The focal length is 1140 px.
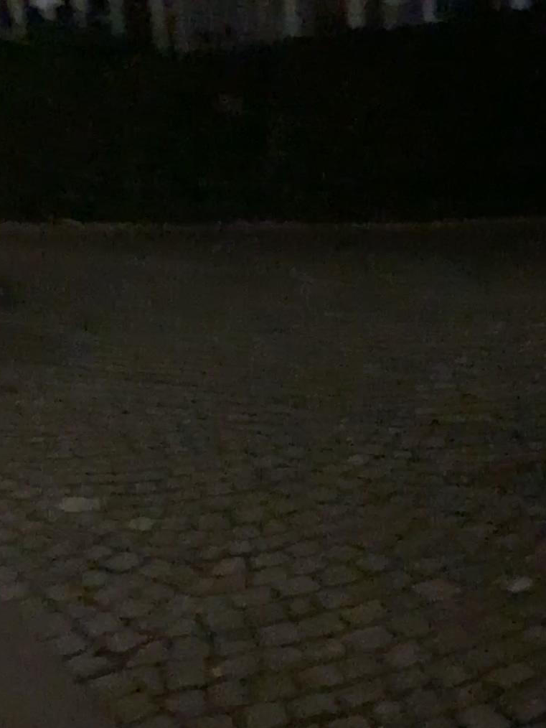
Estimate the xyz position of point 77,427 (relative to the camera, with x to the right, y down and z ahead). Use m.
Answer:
(-0.71, 0.23, 4.09)

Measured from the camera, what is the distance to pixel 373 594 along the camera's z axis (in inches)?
108

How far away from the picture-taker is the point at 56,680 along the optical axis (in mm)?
2450

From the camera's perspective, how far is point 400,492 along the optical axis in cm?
335

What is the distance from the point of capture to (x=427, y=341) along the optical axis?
4.94 metres

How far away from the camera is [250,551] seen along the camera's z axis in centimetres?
302

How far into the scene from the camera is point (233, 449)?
379cm

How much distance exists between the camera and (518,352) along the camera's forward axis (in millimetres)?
4668

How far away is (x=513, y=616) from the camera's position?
2.58 metres

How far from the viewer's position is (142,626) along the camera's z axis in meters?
2.66
